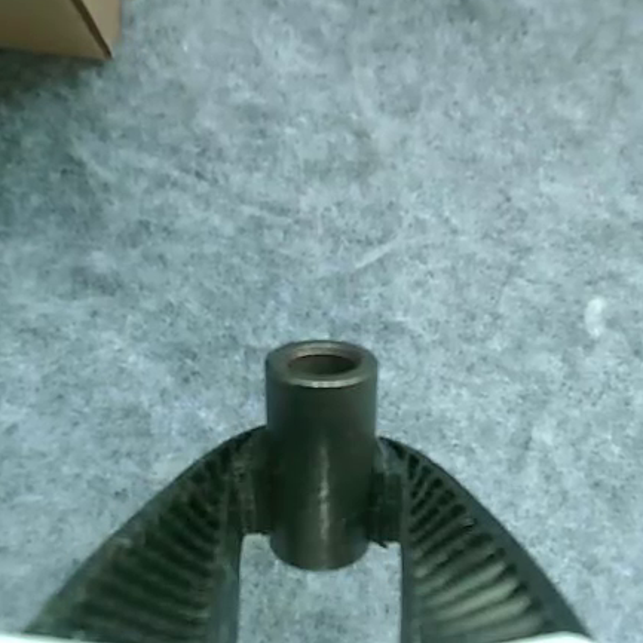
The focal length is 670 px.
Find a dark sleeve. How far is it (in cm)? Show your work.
Pixel: (320, 412)
Edge pixels: (320, 340), (324, 569)
Size in pixels = √((324 − 320)² + (569 − 340)²) = 229 px
Actual size ≈ 3.9 cm
Depth = focal length × actual size ÷ size in pixels = 670 × 3.9 ÷ 229 = 11.4 cm
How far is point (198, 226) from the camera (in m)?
0.15
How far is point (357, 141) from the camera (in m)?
0.16
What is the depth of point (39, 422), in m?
0.15
